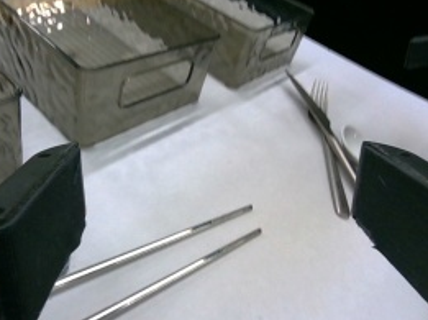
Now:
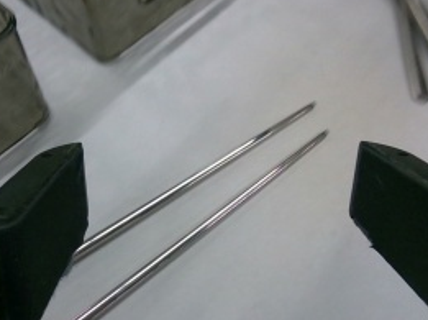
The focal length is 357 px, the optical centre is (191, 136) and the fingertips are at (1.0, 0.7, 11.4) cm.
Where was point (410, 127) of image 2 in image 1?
[333, 235]
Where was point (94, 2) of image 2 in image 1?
[83, 97]
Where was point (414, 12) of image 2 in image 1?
[338, 149]
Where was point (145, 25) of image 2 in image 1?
[120, 126]
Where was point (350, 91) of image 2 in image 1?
[283, 200]
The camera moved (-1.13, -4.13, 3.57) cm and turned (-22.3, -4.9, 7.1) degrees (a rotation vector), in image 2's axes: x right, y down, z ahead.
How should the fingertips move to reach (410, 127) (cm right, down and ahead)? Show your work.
In image 1: (333, 235)
Lens distortion: small
With the camera's turn undone = (333, 235) rotated by (22.3, 4.9, -7.1) degrees = (369, 74)
Disparity in y = 74 - 127 = -53 px
Pixels from centre = 74 - 136 = -62 px
Depth = (focal length * move down - pixels from centre * move ahead) / disparity = (357 * (-4.13) - (-62) * 3.57) / (-53) = (-1474.41 - (-221.34)) / (-53) = -1253.07 / (-53) = 23.6 cm
Right of the camera = (x - centre x) * depth / focal length = (410 - 191) * 23.6 / 357 = 14.5 cm
Down from the camera = (y - centre y) * depth / focal length = (127 - 136) * 23.6 / 357 = -0.6 cm
Offset = (right, down, depth) - fingertips = (14.5, -0.6, 23.6) - (1.0, 0.7, 11.4) = (13.5, -1.3, 12.2) cm
Would the fingertips close on that exact spot? no
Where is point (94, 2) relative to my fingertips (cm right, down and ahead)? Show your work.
In image 1: (83, 97)
Lens distortion: small
With the camera's turn undone = (83, 97) rotated by (22.3, 4.9, -7.1) degrees = (91, -41)
Disparity in y = -41 - 2 = -43 px
Pixels from centre = -41 - 136 = -177 px
Depth = (focal length * move down - pixels from centre * move ahead) / disparity = (357 * (-4.13) - (-177) * 3.57) / (-43) = (-1474.41 - (-631.89)) / (-43) = -842.52 / (-43) = 19.6 cm
Right of the camera = (x - centre x) * depth / focal length = (94 - 191) * 19.6 / 357 = -5.3 cm
Down from the camera = (y - centre y) * depth / focal length = (2 - 136) * 19.6 / 357 = -7.4 cm
Offset = (right, down, depth) - fingertips = (-5.3, -7.4, 19.6) - (1.0, 0.7, 11.4) = (-6.3, -8.1, 8.2) cm
Would the fingertips close on that exact spot? no
